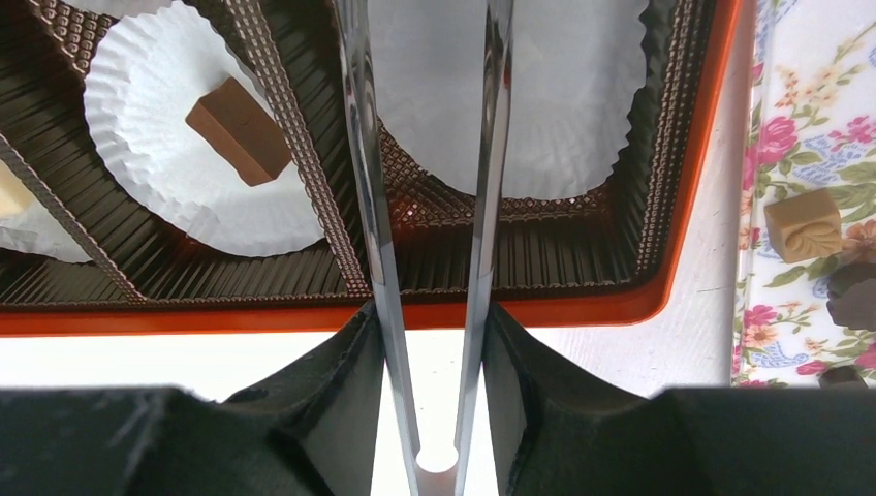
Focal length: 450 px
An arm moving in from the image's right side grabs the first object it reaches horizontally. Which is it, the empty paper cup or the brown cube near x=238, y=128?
the empty paper cup
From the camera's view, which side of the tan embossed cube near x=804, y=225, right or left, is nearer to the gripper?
left
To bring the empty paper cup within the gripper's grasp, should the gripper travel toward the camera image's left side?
no
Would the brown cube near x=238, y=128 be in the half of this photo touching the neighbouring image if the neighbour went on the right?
no
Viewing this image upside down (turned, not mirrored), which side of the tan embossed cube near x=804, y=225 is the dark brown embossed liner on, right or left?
right
